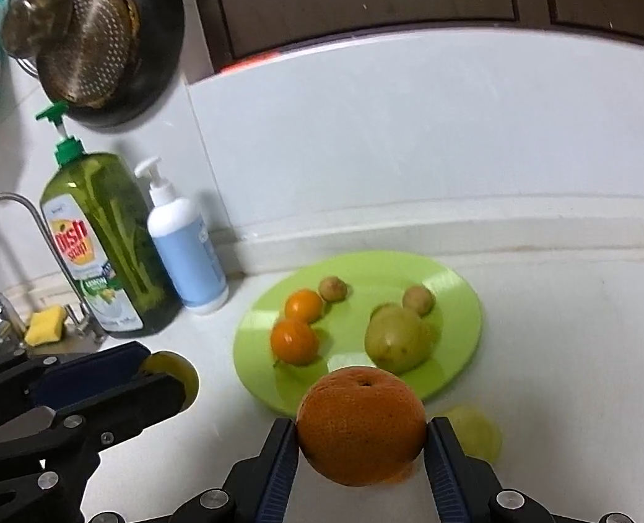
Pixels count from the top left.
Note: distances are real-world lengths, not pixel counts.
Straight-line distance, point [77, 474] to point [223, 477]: 19 cm.
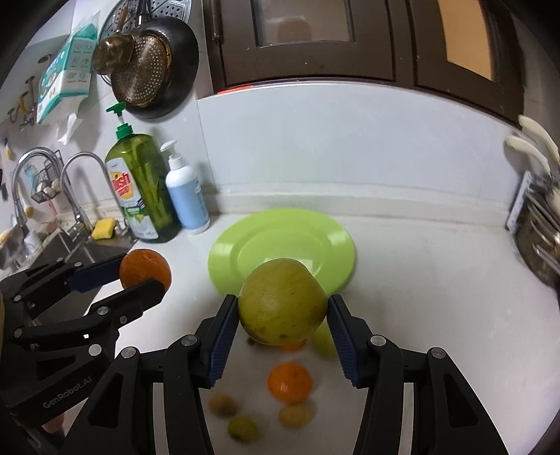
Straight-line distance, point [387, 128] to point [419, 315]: 30 cm.
